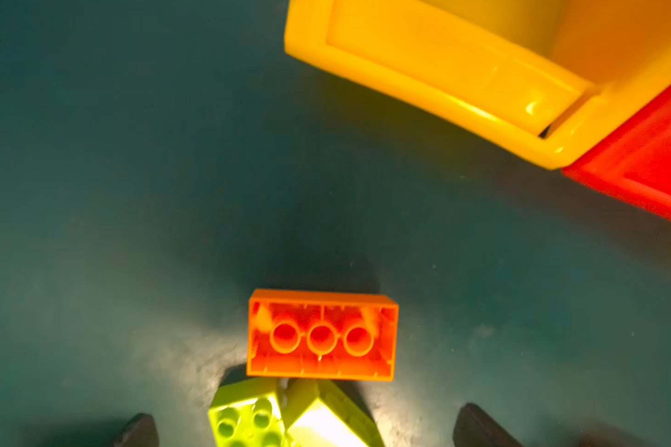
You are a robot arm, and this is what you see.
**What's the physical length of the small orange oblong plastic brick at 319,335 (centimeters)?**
6.3 cm

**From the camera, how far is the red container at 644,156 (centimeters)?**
10.7 cm

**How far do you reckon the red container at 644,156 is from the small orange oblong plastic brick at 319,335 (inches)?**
5.2 in

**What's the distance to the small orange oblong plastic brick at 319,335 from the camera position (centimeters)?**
13.7 cm

